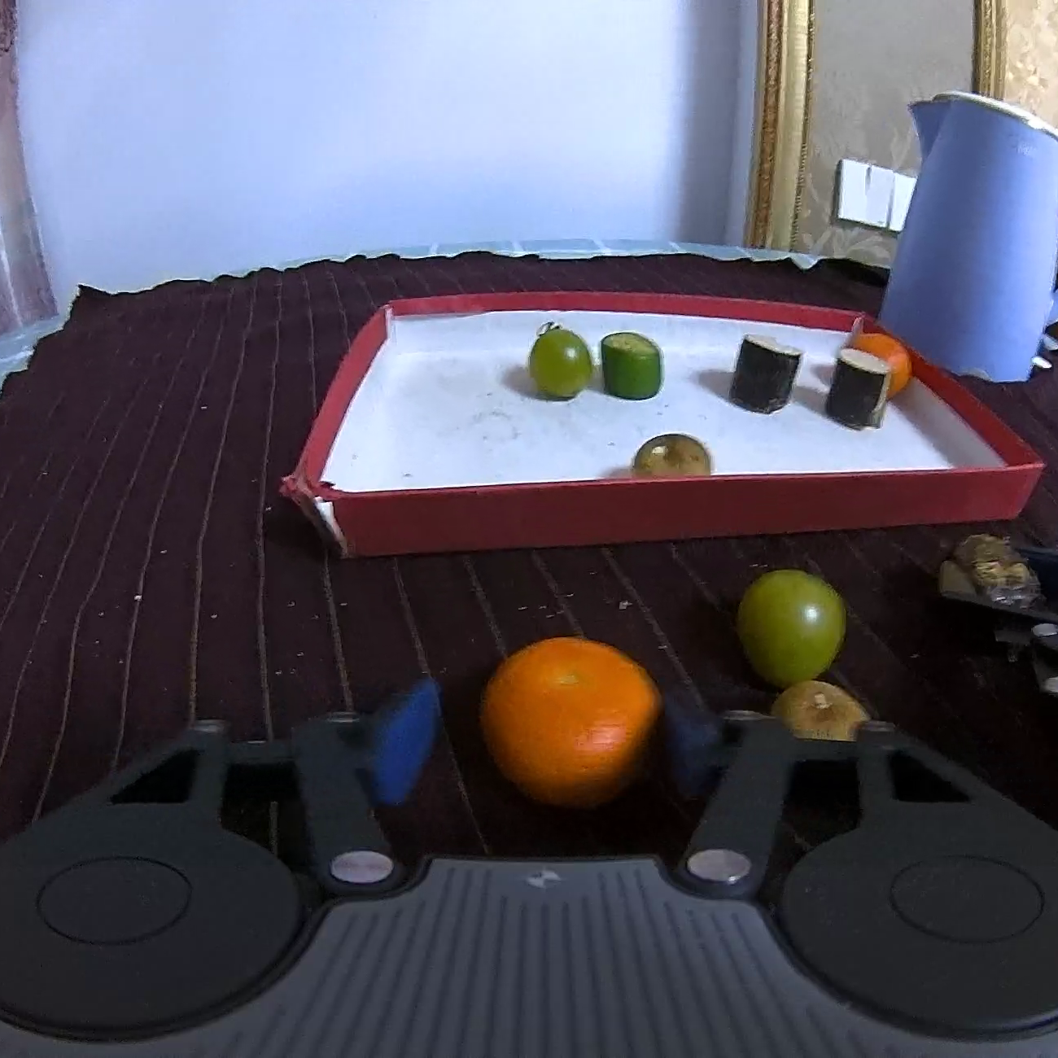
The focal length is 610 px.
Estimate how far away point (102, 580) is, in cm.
19.5
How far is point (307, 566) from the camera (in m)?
0.206
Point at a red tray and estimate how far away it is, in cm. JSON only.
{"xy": [369, 516], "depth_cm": 19.1}
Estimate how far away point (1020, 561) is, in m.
0.164
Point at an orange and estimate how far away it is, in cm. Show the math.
Pixel: (568, 718)
Edge pixels: (485, 691), (644, 750)
Apparent size = √((644 - 485)² + (750 - 691)²) = 170 px
Actual size ≈ 3.7 cm
Distance = focal length × actual size / apparent size = 610 × 3.7 / 170 = 13.3 cm
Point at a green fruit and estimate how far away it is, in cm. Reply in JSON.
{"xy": [789, 615], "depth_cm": 15.8}
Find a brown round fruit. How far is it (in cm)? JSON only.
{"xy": [816, 710], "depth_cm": 13.6}
